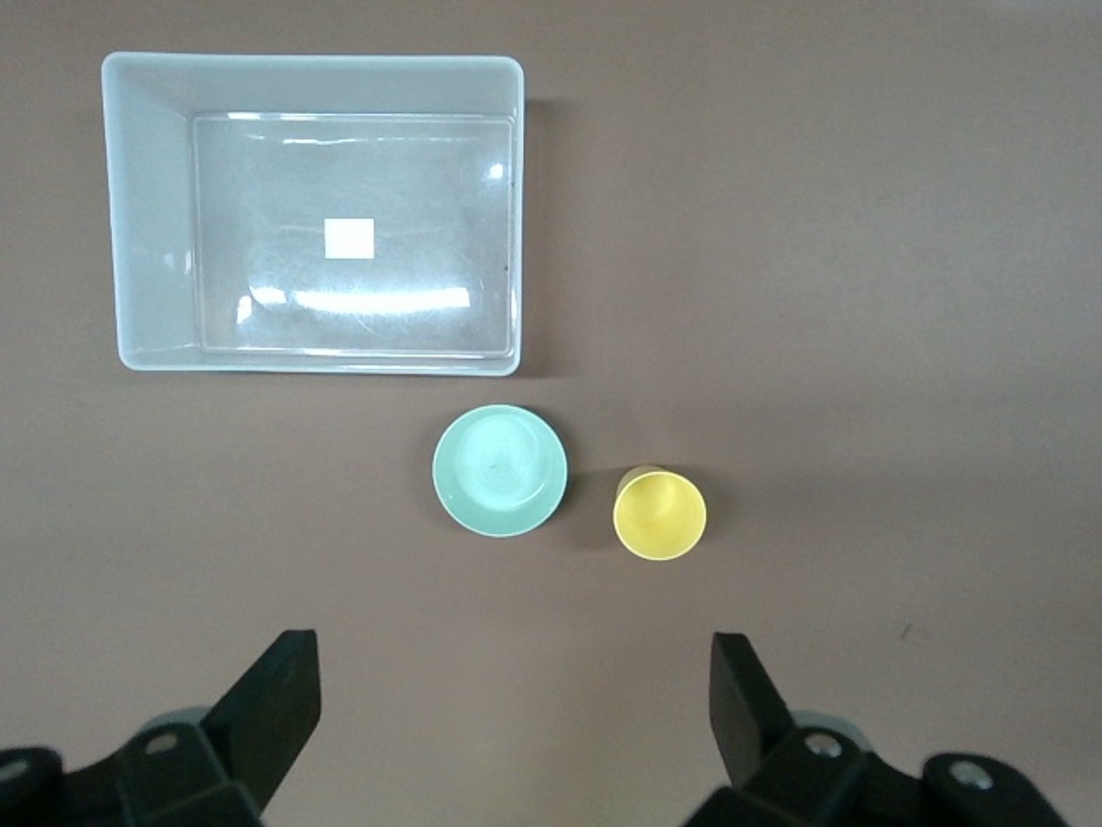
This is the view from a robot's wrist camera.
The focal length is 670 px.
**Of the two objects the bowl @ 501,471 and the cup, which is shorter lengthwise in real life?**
the cup

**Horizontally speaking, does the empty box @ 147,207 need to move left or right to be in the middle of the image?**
right

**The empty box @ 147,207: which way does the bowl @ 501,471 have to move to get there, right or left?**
left

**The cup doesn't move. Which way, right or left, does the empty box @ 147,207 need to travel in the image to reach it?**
right

